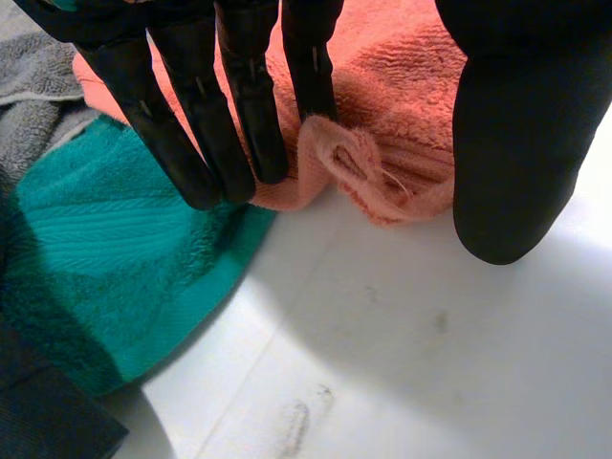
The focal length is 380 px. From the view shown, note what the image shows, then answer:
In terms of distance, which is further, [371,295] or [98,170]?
[98,170]

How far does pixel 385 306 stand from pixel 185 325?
0.282ft

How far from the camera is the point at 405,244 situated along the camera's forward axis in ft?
0.462

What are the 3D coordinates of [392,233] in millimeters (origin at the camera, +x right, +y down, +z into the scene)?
(33, 0, 145)

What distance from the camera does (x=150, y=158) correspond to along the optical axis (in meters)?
0.208

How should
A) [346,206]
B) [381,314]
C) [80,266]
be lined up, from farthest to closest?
[80,266]
[346,206]
[381,314]

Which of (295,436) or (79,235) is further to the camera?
(79,235)

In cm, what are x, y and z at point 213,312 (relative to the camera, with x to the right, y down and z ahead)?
(-4.0, 3.4, 16.1)

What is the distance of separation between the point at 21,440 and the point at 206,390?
0.059 meters

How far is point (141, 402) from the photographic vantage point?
6.19 inches

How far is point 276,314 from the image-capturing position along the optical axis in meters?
0.149

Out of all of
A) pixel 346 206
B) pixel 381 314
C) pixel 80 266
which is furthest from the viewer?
pixel 80 266

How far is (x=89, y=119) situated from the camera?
0.268 metres

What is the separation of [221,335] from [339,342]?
0.052 m

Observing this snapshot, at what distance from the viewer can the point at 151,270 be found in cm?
19.4

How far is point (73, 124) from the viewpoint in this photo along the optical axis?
267 millimetres

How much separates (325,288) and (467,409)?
62mm

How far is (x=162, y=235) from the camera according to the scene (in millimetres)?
202

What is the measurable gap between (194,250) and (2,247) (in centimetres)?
9.7

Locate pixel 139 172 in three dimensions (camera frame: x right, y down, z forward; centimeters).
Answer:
(-9.3, -3.3, 20.7)

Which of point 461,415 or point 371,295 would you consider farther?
point 371,295

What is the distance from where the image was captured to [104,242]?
19.9 centimetres

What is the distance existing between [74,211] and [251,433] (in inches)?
5.98
